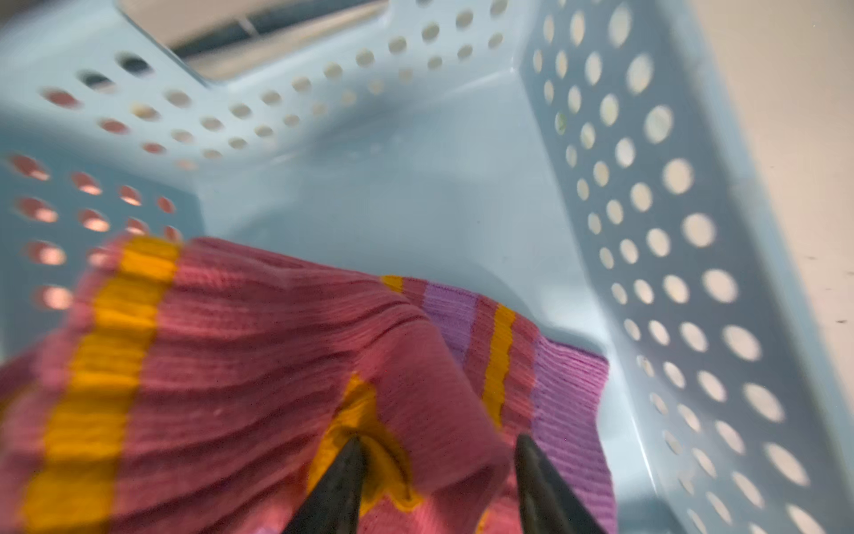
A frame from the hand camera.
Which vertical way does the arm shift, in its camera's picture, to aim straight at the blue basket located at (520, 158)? up
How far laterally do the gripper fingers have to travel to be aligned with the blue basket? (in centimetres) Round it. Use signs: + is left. -5
